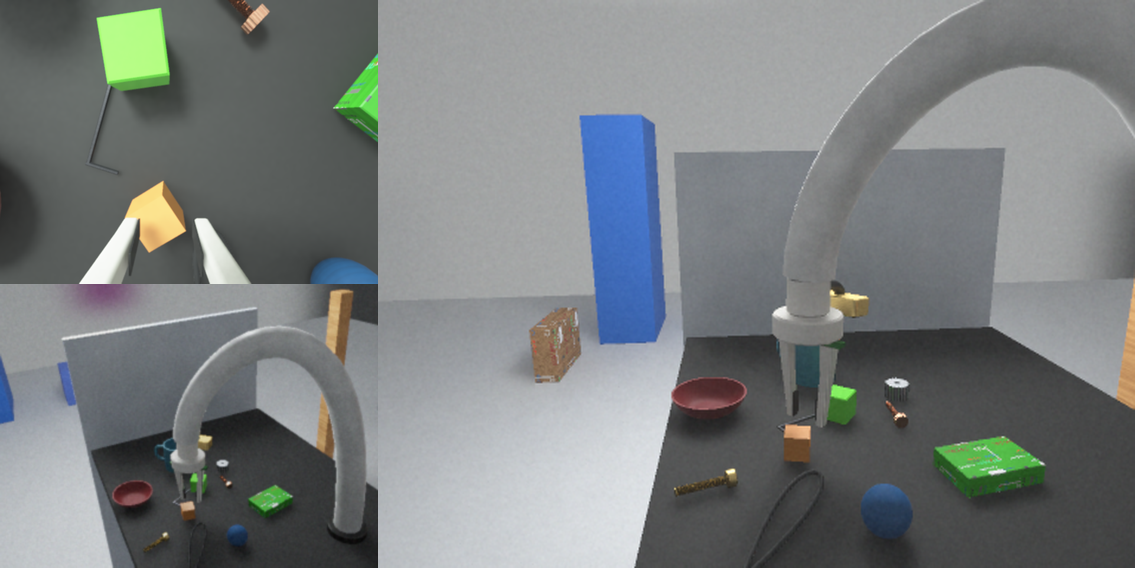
### Could you work out the distance between the cube @ x=157, y=216 and the spot at pixel x=127, y=149?
Just about 2.3 in.

### Given the cube @ x=157, y=216 and the block @ x=134, y=50, return the one closer to the camera.
the block

### Find the depth of the hex key @ x=97, y=134.
Depth: 6.2 in.

